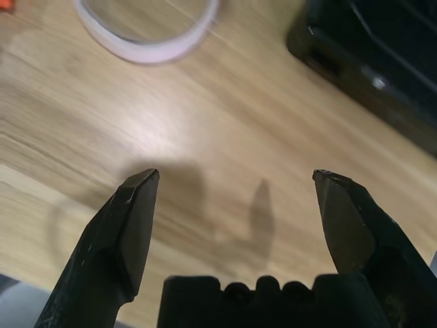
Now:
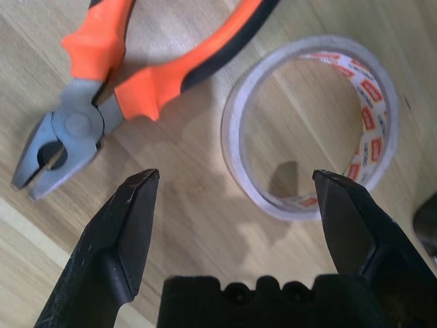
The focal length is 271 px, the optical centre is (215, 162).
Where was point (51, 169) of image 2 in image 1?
out of view
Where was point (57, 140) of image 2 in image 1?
out of view
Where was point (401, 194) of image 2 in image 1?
[253, 20]
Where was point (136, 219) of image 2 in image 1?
on the gripper
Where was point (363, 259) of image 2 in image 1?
on the gripper
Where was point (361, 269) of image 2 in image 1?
on the gripper
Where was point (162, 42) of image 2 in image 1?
out of view
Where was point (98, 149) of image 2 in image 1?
out of view
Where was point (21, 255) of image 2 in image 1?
out of view
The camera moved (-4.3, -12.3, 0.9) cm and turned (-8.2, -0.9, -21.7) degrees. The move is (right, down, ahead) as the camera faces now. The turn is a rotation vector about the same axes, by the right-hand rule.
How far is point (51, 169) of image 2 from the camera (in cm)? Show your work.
In image 1: out of view, so can't triangulate
Depth by eye ≈ 10.8 cm
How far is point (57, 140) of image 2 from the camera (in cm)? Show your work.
In image 1: out of view, so can't triangulate
Depth by eye ≈ 10.6 cm
